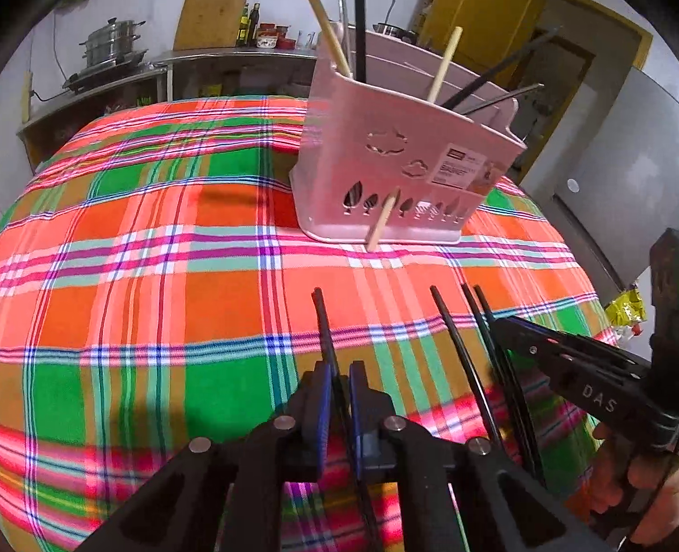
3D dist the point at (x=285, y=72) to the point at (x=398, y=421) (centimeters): 160.7
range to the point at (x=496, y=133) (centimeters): 13.8
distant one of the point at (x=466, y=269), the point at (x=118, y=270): point at (x=466, y=269)
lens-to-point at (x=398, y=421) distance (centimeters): 7.6
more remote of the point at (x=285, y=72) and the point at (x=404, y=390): point at (x=285, y=72)
